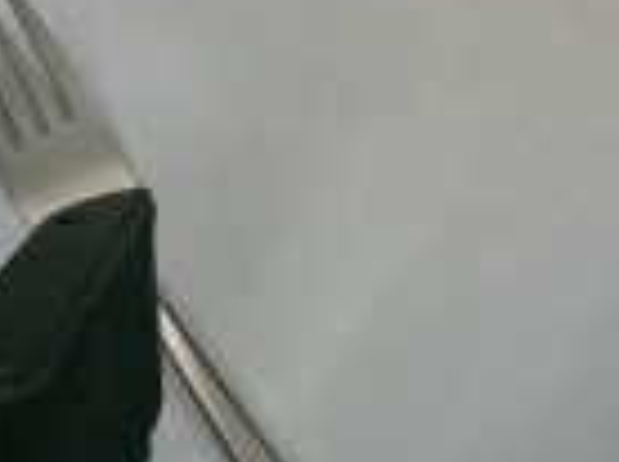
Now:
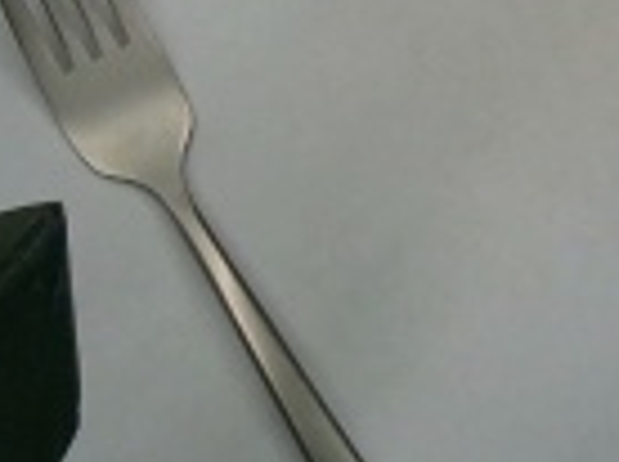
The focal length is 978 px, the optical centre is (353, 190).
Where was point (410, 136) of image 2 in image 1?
[342, 193]
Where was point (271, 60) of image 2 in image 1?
[209, 126]
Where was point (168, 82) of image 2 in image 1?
[112, 155]
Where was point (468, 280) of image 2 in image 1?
[401, 325]
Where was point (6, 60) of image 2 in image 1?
out of view
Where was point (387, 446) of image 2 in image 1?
out of view
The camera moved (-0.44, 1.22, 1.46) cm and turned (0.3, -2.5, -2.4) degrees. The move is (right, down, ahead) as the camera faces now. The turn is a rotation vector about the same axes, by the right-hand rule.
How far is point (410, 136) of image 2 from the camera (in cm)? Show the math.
Match in image 1: (342, 193)
Lens distortion: small
Corrected for the turn = (342, 193) rotated by (-0.3, 2.5, 2.4) degrees = (384, 199)
Shift in y = 199 - 136 = 63 px
Pixels from centre = 199 - 190 = 9 px
Depth = (focal length · move down - pixels from centre · move ahead) / shift = (978 · 1.22 - 9 · 1.46) / 63 = (1193.16 - 13.14) / 63 = 1180.02 / 63 = 18.7 cm
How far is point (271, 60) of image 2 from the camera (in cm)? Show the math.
Match in image 1: (209, 126)
Lens distortion: small
Corrected for the turn = (209, 126) rotated by (-0.3, 2.5, 2.4) degrees = (255, 126)
Shift in y = 126 - 60 = 66 px
Pixels from centre = 126 - 190 = -64 px
Depth = (focal length · move down - pixels from centre · move ahead) / shift = (978 · 1.22 - (-64) · 1.46) / 66 = (1193.16 - (-93.44)) / 66 = 1286.6 / 66 = 19.5 cm
